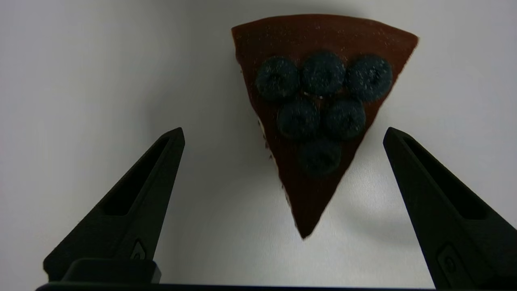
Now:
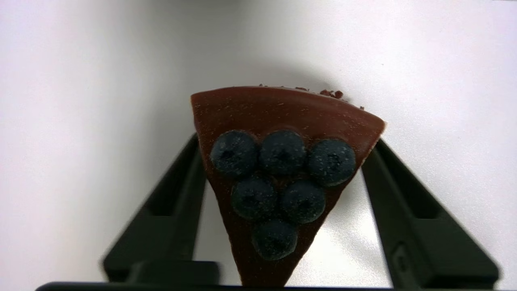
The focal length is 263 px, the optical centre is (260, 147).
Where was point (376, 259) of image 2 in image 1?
[394, 199]
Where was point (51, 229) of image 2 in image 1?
[91, 165]
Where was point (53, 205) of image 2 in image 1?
[92, 142]
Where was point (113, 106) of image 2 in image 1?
[148, 46]
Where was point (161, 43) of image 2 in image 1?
out of view
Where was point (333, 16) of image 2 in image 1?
out of view
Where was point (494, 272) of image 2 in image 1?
on the gripper
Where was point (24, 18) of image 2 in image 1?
out of view
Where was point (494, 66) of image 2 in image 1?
out of view
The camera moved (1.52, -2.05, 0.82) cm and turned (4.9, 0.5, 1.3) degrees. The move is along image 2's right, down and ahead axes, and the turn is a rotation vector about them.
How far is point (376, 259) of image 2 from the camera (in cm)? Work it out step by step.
Same point in image 1: (394, 199)
Lens distortion: small
With the camera's turn undone = (394, 199) rotated by (-4.9, -0.5, -1.3) degrees = (395, 219)
Parallax in y = 219 − 259 = -40 px
Pixels from centre = 219 − 147 = 72 px
Depth = (focal length × move down − pixels from centre × move ahead) / parallax = (263 × (-2.05) − 72 × 0.82) / (-40) = (-539.15 − 59.04) / (-40) = -598.19 / (-40) = 15.0 cm
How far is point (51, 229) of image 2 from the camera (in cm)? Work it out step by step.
Same point in image 1: (91, 165)
Lens distortion: small
With the camera's turn undone = (91, 165) rotated by (-4.9, -0.5, -1.3) degrees = (87, 192)
Parallax in y = 192 − 229 = -37 px
Pixels from centre = 192 − 147 = 45 px
Depth = (focal length × move down − pixels from centre × move ahead) / parallax = (263 × (-2.05) − 45 × 0.82) / (-37) = (-539.15 − 36.9) / (-37) = -576.05 / (-37) = 15.6 cm
